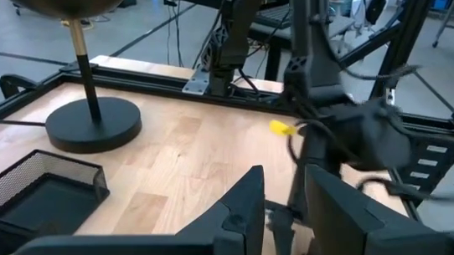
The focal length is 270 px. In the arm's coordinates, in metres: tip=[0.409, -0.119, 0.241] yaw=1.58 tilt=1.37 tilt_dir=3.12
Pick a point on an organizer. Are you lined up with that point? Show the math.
Organizer: pixel (48, 191)
Going straight down, the gripper lands: below the picture
Offset right in the picture ≈ -0.266 m
Offset up in the picture ≈ 0.187 m
Picture right, in the arm's axes = (cos(yaw), sin(yaw)) = (cos(1.58), sin(1.58)) = (-0.009, 1.000)
Picture up, in the arm's axes = (-sin(yaw), cos(yaw)) = (-1.000, -0.009)
Move = offset right × picture right + offset up × picture up = -0.266 × (-0.009, 1.000) + 0.187 × (-1.000, -0.009) = (-0.185, -0.268) m
New position = tip + move = (0.409, -0.119) + (-0.185, -0.268) = (0.224, -0.387) m
Length of the move = √((-0.185)² + (-0.268)²) = 0.326 m
Lined up (within 0.02 m)? 0.326 ≥ 0.02, so no
